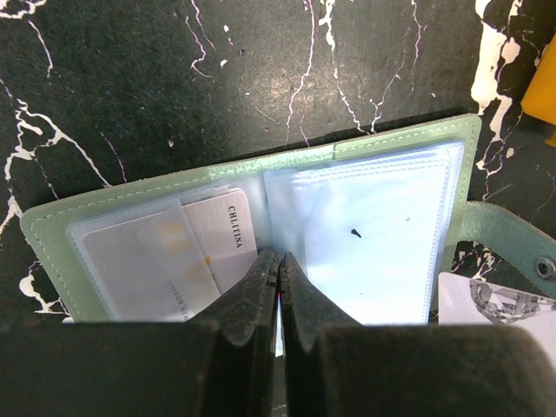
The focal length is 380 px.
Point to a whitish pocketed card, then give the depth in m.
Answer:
(174,252), 0.131 m

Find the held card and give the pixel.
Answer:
[521, 321]

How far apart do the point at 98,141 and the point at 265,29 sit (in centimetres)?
5.9

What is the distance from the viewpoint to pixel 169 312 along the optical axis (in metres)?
0.142

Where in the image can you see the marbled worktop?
[139,86]

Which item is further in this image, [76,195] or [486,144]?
[486,144]

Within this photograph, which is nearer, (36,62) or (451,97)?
(36,62)

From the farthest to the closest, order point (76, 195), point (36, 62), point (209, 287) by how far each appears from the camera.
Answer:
point (209, 287) → point (76, 195) → point (36, 62)

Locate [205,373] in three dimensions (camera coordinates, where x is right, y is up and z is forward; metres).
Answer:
(-0.006, -0.014, 0.032)

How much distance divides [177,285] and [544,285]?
0.461ft

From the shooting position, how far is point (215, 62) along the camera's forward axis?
10.9cm

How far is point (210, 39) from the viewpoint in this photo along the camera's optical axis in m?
0.106

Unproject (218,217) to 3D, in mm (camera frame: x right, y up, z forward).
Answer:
(-21, -3, 131)

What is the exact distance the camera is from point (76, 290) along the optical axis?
130 millimetres

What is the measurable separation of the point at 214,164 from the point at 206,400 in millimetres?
99

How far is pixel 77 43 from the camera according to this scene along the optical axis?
9.8 centimetres

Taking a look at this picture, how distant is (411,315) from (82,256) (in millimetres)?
145

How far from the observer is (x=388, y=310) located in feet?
0.569

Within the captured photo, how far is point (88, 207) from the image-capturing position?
119mm

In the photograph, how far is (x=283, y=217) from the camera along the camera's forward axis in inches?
5.32
